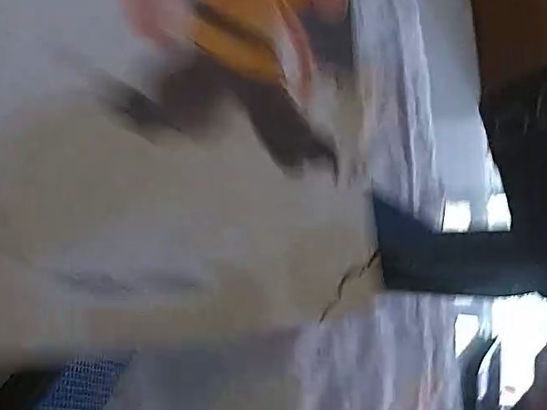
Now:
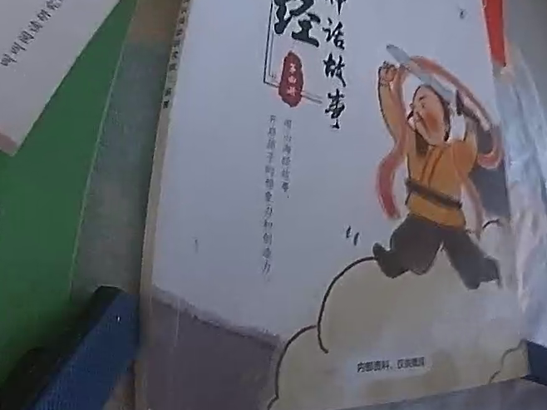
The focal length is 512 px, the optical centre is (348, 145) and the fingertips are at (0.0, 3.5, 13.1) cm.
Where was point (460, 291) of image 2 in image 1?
[267, 173]
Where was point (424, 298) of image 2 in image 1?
[202, 175]
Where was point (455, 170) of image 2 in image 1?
[273, 0]
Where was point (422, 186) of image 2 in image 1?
[217, 11]
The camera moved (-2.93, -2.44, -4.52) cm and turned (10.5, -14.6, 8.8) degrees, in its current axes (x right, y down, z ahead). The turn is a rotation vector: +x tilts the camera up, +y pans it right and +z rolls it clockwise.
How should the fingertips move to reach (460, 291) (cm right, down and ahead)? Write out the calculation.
Same point in image 1: (267, 173)
Lens distortion: too large to triangulate
Depth: about 19.5 cm
Right of the camera: about 4.5 cm
Down from the camera: about 5.8 cm
From the fingertips = (right, down, depth) - fingertips = (4.5, 5.8, 19.5) - (0.0, 3.5, 13.1) = (4.5, 2.3, 6.4) cm
Would the fingertips close on that exact spot? no
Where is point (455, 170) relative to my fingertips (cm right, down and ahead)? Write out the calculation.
Same point in image 1: (273, 0)
Lens distortion: small
Corrected for the turn = (273, 0) rotated by (-10.5, 14.6, -8.8) degrees = (391, 101)
Disparity in y = 101 - 170 = -69 px
Pixels from centre = 101 - 145 = -44 px
Depth = (focal length * move down - pixels from centre * move ahead) / disparity = (512 * (-2.44) - (-44) * (-4.52)) / (-69) = (-1249.28 - 198.88) / (-69) = -1448.16 / (-69) = 21.0 cm
Right of the camera = (x - centre x) * depth / focal length = (455 - 348) * 21.0 / 512 = 4.4 cm
Down from the camera = (y - centre y) * depth / focal length = (170 - 145) * 21.0 / 512 = 1.0 cm
From the fingertips = (right, down, depth) - fingertips = (4.4, 1.0, 21.0) - (0.0, 3.5, 13.1) = (4.4, -2.5, 7.9) cm
Would the fingertips close on that exact spot? no
